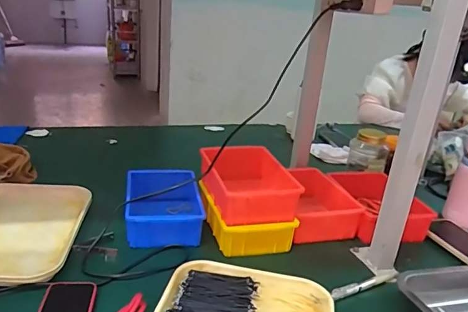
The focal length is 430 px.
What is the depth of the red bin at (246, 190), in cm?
78.7
